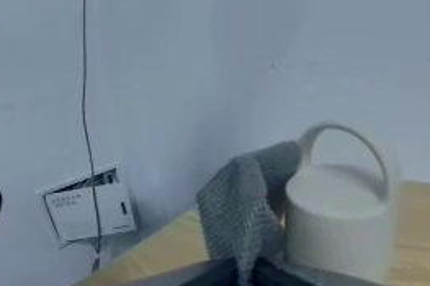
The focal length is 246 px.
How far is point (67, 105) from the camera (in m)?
0.74
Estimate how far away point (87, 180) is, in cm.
79.4
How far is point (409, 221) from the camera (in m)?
0.33
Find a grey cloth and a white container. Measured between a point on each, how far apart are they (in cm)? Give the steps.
Grey cloth: pixel (239, 200), depth ≈ 9.4 cm
White container: pixel (344, 213), depth ≈ 9.6 cm
Difference in the image plane ≈ 4.4 cm
Depth difference = 9.6 − 9.4 = 0.2 cm
Total distance = √(difference in the image plane² + depth difference²) = √(4.4² + 0.2²) = 4.4 cm
